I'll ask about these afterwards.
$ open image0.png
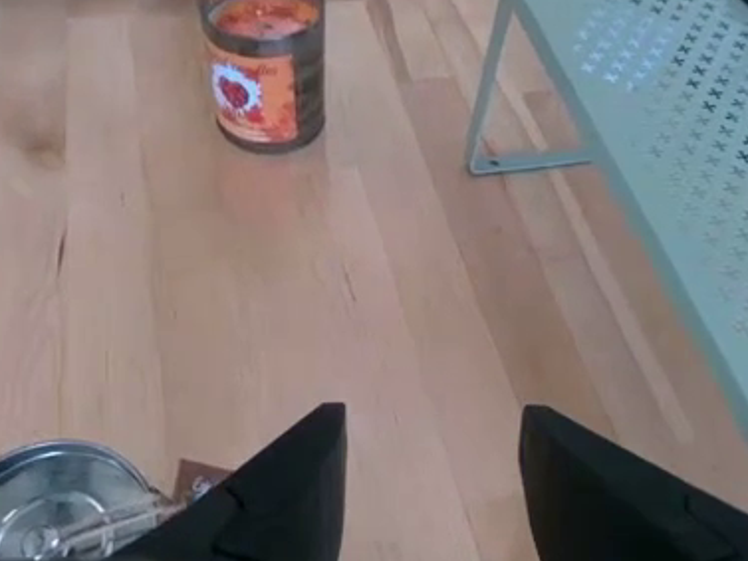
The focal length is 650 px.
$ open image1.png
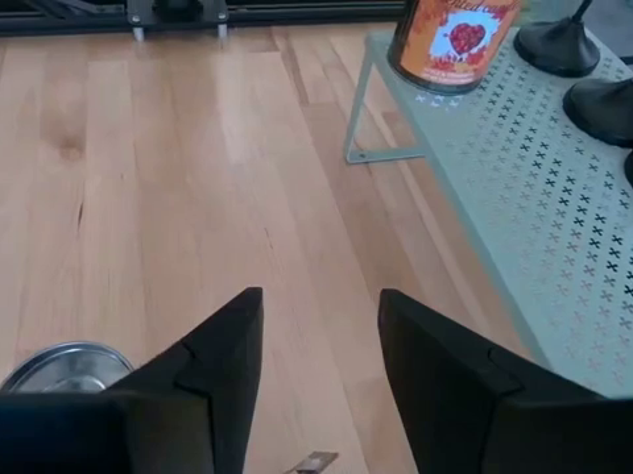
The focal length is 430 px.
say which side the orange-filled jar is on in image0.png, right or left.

left

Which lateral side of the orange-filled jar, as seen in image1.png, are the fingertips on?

left

